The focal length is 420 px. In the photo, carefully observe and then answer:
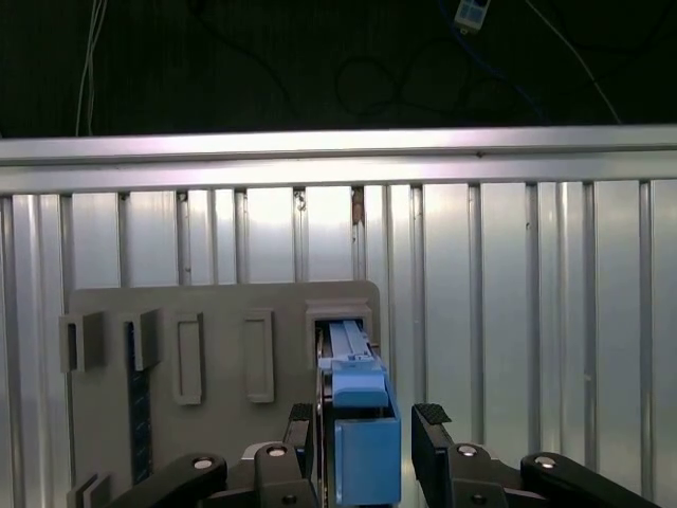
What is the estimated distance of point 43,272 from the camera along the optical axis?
0.933 feet

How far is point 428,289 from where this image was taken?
0.946 ft

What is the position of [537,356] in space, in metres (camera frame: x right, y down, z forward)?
(0.140, 0.067, 0.290)

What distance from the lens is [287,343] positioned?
27.7cm

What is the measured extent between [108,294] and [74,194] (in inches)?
2.90

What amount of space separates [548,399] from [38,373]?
354mm

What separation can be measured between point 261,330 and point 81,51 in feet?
3.985

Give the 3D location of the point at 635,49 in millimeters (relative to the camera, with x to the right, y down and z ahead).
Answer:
(809, -572, 1123)

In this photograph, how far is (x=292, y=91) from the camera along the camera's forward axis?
1110 mm

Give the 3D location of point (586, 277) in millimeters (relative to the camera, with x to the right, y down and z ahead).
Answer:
(174, 12, 290)

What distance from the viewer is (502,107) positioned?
3.667 feet

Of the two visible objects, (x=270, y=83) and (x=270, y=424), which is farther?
(x=270, y=83)

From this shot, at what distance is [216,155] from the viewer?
28.4cm

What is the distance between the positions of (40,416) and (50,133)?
3.607 ft

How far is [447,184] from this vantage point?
0.288 meters

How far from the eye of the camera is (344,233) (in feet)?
0.942

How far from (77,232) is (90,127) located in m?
1.018

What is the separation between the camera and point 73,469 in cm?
28.6

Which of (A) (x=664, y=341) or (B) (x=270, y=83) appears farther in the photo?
(B) (x=270, y=83)

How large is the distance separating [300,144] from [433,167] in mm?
92
